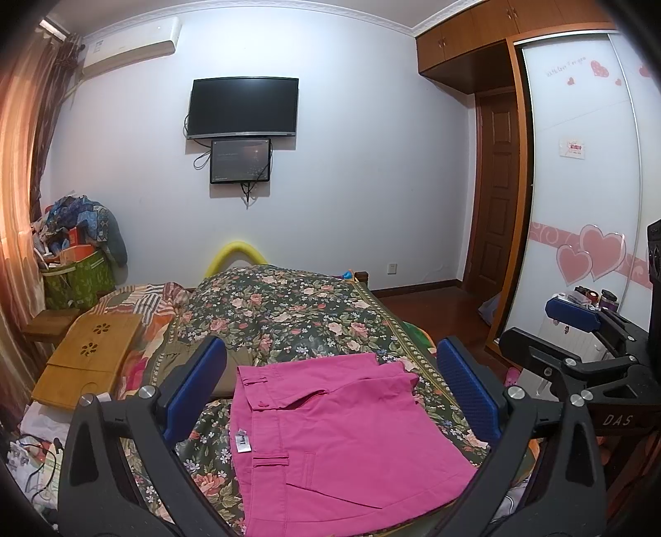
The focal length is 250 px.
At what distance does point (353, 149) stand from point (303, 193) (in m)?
0.51

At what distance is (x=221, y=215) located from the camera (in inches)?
62.76

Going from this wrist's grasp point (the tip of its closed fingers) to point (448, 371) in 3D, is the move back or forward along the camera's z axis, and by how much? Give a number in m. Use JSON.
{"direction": "back", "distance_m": 0.033}

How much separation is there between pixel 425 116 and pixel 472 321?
179.7cm

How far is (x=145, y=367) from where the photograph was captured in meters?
0.48

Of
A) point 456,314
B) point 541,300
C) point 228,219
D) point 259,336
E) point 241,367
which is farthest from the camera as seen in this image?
point 456,314

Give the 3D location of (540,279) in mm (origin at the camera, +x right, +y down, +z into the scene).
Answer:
(1135, 74, 1036)

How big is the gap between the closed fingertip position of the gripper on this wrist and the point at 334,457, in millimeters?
252

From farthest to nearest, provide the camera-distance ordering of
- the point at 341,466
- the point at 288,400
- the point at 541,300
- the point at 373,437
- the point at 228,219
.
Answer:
1. the point at 228,219
2. the point at 541,300
3. the point at 288,400
4. the point at 373,437
5. the point at 341,466

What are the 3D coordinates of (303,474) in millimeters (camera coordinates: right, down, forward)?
(-35, 255, 233)

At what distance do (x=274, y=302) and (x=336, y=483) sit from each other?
653 millimetres

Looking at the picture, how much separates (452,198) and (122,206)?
279.1 cm

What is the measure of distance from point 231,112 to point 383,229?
4.783 feet

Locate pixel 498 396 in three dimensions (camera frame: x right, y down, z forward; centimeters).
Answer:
(5.7, 4.5, 6.5)

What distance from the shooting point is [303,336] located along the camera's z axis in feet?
2.04

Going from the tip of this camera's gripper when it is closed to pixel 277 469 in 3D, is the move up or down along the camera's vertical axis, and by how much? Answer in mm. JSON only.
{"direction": "down", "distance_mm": 220}

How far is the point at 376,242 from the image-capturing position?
2.06 m

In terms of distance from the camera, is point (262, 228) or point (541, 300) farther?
point (262, 228)

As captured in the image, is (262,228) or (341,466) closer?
(341,466)

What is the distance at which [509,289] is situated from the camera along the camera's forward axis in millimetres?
1227

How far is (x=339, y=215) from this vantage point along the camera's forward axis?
1.88 meters

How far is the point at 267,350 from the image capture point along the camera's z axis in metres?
0.58

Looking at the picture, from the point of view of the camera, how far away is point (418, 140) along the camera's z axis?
1.90 meters

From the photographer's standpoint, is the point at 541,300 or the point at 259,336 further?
the point at 541,300

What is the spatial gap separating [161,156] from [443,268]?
2.66 metres

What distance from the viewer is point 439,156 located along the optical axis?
201.0cm

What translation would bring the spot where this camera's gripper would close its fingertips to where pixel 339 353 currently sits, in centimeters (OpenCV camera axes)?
(1.8, 17.6, 45.7)
